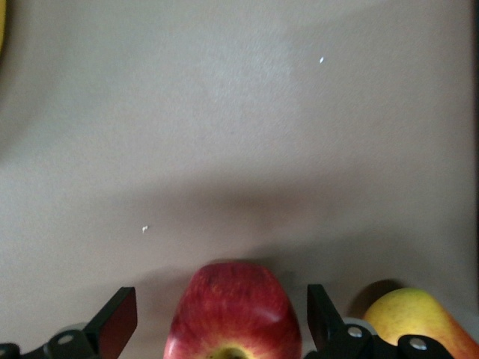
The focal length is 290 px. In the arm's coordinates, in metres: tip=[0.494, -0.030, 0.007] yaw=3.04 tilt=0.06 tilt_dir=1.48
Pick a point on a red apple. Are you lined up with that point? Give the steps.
Red apple: pixel (233, 311)
Spot straight below the gripper: (223, 292)
Error right in the image ≈ 0.007 m
Error up in the image ≈ 0.012 m (measured parallel to the ground, though from here the point appears below the landing spot)
Image right, in the arm's axes = (cos(yaw), sin(yaw)) = (cos(3.04), sin(3.04)) = (-0.995, 0.101)
Image up, in the arm's axes = (-sin(yaw), cos(yaw)) = (-0.101, -0.995)
Move = error right · image right + error up · image up = 0.007 · (-0.995, 0.101) + 0.012 · (-0.101, -0.995) = (-0.008, -0.011) m
New position = tip + move = (0.494, -0.030) + (-0.008, -0.011) = (0.486, -0.041) m
Length of the move = √((-0.008)² + (-0.011)²) = 0.014 m
Lined up (within 0.02 m)? 0.014 < 0.02, so yes
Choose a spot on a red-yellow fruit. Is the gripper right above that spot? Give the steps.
Red-yellow fruit: pixel (419, 322)
Spot straight below the gripper: (223, 292)
Error right in the image ≈ 0.100 m
Error up in the image ≈ -0.009 m
Image right, in the arm's axes = (cos(yaw), sin(yaw)) = (cos(3.04), sin(3.04)) = (-0.995, 0.101)
Image up, in the arm's axes = (-sin(yaw), cos(yaw)) = (-0.101, -0.995)
Move = error right · image right + error up · image up = 0.100 · (-0.995, 0.101) + (-0.009) · (-0.101, -0.995) = (-0.099, 0.019) m
New position = tip + move = (0.494, -0.030) + (-0.099, 0.019) = (0.395, -0.011) m
Length of the move = √((-0.099)² + 0.019²) = 0.101 m
Lined up (within 0.02 m)? 0.101 ≥ 0.02, so no
